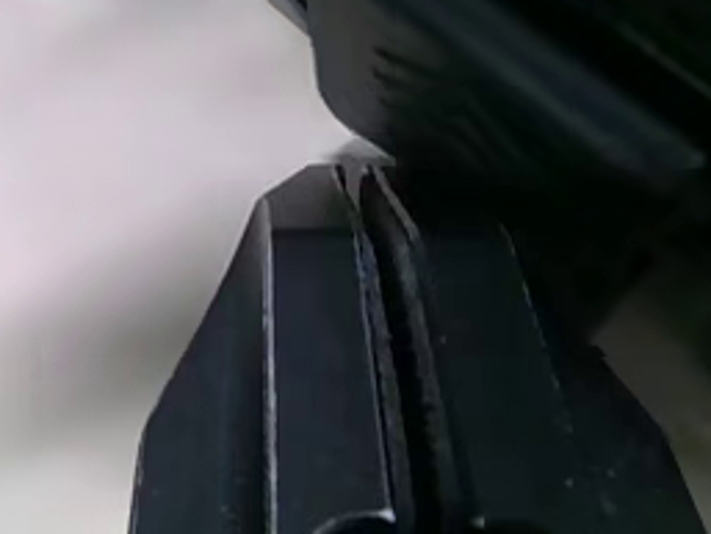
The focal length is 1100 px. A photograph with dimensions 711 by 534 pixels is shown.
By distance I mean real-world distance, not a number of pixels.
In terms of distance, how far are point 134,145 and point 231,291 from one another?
43 mm

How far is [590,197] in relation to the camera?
0.230 feet

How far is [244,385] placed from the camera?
0.220 feet

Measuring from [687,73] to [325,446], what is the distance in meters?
0.030

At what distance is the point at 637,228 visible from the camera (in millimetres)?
70

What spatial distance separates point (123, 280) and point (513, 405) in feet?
0.176

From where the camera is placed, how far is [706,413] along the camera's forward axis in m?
0.088

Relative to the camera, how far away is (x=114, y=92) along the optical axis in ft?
0.372

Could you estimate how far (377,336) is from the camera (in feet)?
0.228

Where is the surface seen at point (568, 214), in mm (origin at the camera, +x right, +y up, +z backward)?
(14, 4, -74)

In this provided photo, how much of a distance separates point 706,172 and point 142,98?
64 mm

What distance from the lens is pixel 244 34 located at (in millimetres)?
112

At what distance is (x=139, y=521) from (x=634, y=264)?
0.035 m

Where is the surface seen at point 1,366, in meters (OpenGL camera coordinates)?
(-0.036, -0.010, -0.110)

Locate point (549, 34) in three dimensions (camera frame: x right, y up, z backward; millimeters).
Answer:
(12, 14, -67)

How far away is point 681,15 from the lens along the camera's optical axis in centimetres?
6.6

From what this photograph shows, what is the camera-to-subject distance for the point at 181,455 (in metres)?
0.064
